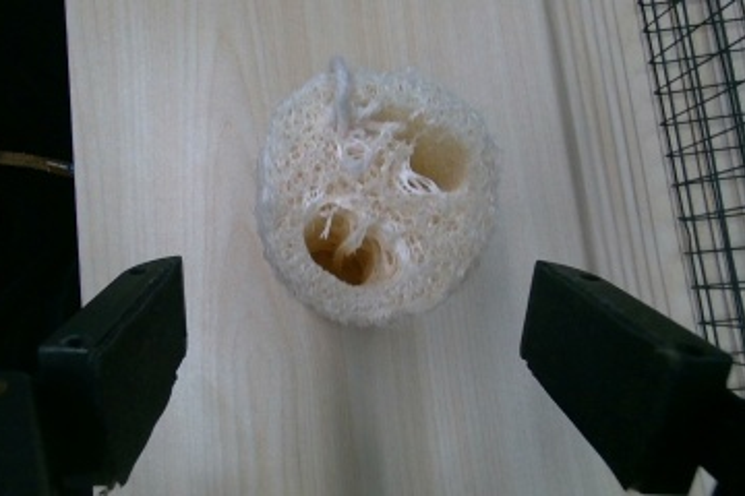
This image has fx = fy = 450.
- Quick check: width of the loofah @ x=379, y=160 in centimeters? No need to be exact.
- 6cm
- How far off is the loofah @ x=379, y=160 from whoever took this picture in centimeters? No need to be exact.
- 11cm
